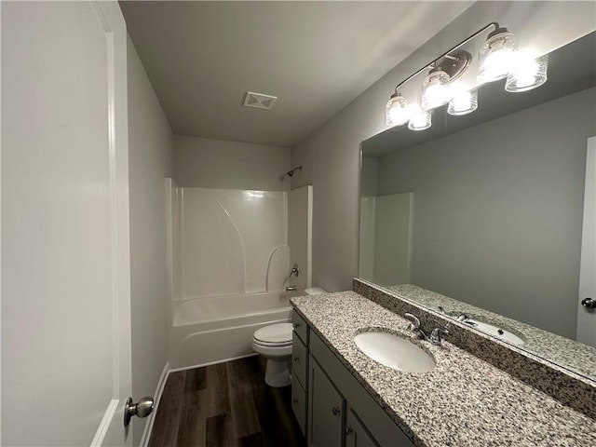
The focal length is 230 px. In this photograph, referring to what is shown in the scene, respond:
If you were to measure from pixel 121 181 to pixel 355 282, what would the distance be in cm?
164

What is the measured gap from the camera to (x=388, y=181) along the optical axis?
1627 mm

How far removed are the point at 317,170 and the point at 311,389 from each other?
1.92 metres

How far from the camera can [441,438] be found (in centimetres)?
63

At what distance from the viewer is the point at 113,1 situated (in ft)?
2.09

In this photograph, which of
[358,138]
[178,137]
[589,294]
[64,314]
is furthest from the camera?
[178,137]

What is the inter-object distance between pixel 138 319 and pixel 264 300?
1.92 m

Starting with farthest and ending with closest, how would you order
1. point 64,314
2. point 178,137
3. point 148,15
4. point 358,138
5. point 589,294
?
point 178,137, point 358,138, point 148,15, point 589,294, point 64,314

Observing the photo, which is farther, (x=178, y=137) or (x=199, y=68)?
(x=178, y=137)

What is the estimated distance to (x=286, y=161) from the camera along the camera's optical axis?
3.28 meters

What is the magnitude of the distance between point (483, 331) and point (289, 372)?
5.48 feet

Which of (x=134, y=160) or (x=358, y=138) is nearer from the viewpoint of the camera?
(x=134, y=160)

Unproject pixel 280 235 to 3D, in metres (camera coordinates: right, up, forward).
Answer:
(-0.25, -0.17, 3.37)

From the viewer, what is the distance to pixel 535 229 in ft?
3.03

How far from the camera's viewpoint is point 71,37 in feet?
1.49

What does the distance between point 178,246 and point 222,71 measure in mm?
2031

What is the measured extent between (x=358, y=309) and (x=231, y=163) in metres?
2.39

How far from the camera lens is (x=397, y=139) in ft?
5.09

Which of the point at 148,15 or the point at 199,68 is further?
the point at 199,68

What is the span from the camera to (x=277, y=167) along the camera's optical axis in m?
3.25

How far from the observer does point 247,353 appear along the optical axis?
2.52 meters

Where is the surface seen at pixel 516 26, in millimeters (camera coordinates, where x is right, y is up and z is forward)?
(883, 797, 948)

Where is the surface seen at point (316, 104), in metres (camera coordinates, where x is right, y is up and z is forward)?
(0.15, 1.01, 2.00)
